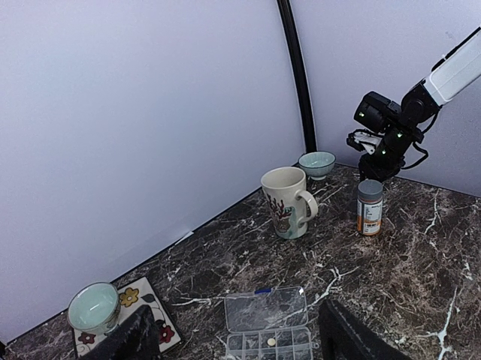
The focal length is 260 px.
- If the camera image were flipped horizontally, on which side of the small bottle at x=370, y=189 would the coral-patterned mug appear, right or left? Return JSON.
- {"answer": "right"}
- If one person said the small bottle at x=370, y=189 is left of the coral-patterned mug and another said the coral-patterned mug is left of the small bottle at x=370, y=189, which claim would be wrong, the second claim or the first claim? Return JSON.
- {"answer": "the first claim"}
